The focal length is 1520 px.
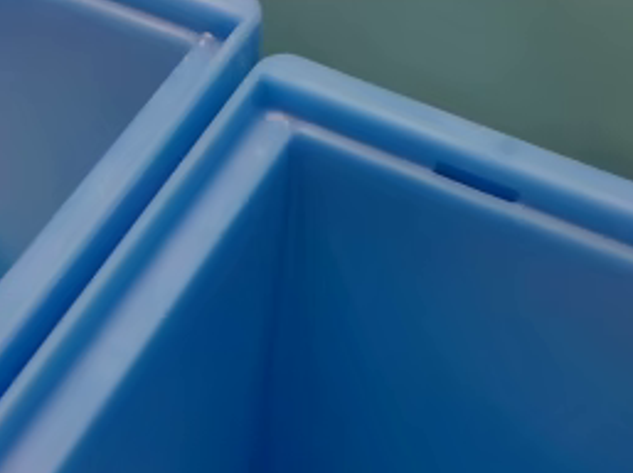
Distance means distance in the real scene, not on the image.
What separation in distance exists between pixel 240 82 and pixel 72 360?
66 millimetres

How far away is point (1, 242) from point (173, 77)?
8.7 centimetres

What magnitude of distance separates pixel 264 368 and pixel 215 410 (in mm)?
28

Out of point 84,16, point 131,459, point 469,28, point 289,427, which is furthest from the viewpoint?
point 469,28

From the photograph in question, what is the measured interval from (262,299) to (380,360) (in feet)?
0.09

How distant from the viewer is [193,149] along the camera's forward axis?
0.24 m

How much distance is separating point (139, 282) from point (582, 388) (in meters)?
0.09

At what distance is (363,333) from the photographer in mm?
282

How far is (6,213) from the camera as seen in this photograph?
1.028 feet

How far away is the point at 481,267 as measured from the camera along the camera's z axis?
0.841ft

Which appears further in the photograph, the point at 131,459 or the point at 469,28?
the point at 469,28

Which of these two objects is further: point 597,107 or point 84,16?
point 597,107

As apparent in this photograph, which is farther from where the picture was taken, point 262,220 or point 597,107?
point 597,107

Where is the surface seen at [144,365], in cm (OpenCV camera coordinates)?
(-2.5, 1.9, 22.1)

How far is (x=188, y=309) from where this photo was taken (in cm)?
23.1

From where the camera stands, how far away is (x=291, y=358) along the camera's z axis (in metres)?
0.30

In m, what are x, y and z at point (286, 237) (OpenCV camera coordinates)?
(-0.005, 0.000, 0.273)

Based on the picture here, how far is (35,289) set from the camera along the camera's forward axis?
0.21 meters

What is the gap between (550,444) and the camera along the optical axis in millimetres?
280

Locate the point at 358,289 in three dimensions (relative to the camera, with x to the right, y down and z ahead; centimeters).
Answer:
(0.8, 1.0, 27.4)

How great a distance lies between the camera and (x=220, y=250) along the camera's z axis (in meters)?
0.24

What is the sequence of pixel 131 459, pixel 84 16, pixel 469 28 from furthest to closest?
pixel 469 28 → pixel 84 16 → pixel 131 459

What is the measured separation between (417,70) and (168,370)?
23.4 cm
